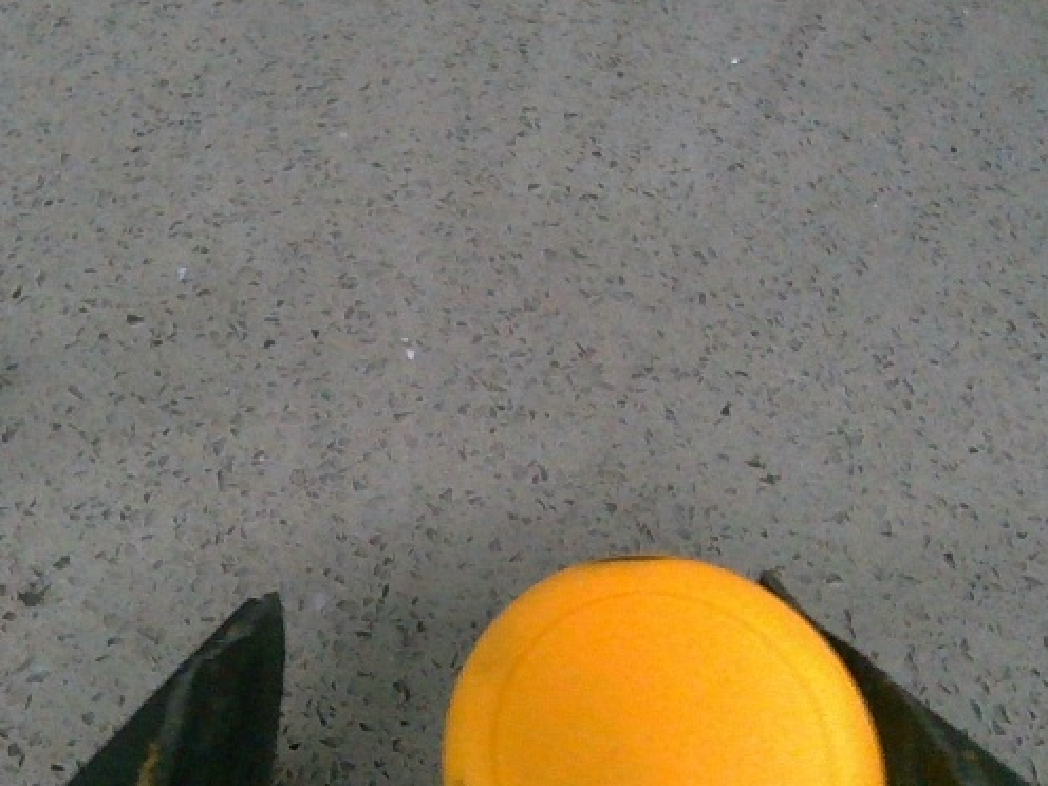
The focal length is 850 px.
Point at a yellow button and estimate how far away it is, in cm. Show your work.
Location: (664, 763)
Edge pixels: (444, 744), (877, 744)
Size in the image = 877 - 444 = 433 px
Real size ≈ 3.7 cm
Depth = focal length * real size / size in the image = 850 * 3.7 / 433 = 7.3 cm
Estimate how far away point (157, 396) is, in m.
0.17
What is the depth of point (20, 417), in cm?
17.0
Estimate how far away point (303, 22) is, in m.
0.26
